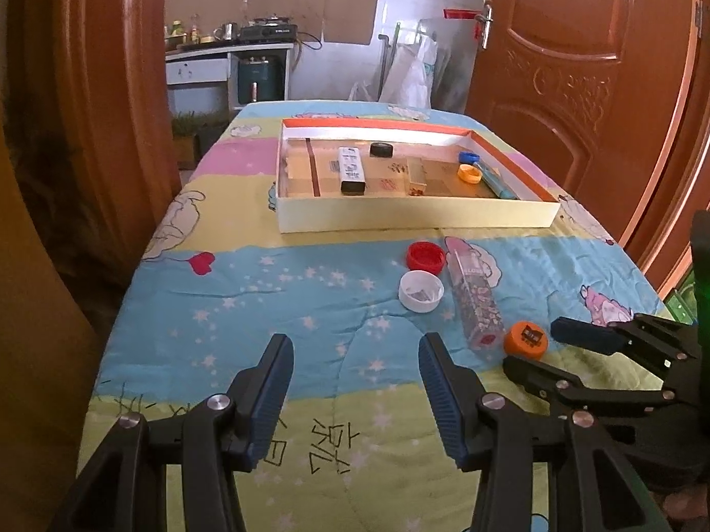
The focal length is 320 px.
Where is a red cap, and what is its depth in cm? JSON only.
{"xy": [425, 256], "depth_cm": 24.4}
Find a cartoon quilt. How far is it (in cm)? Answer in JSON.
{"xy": [356, 483], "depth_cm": 12.1}
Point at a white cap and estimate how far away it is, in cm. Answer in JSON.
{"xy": [419, 288], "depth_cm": 21.3}
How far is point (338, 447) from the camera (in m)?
0.13
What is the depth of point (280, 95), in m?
1.59
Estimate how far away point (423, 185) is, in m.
0.31
